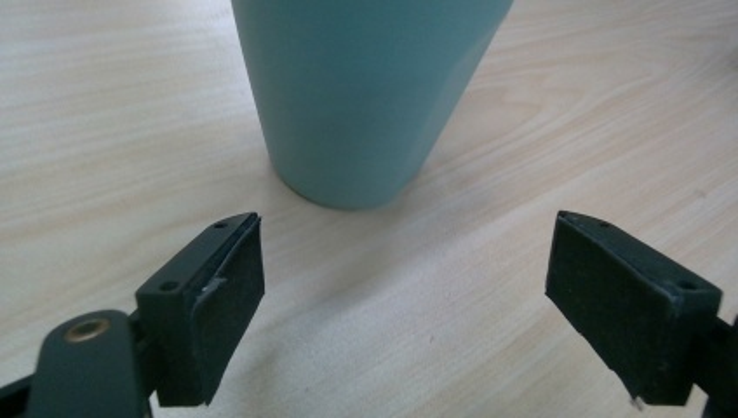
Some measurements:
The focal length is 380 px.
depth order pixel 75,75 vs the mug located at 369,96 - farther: pixel 75,75
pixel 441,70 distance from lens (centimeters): 10
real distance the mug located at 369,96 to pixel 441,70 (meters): 0.02
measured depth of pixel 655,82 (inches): 10
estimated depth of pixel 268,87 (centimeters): 12
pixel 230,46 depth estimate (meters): 0.21
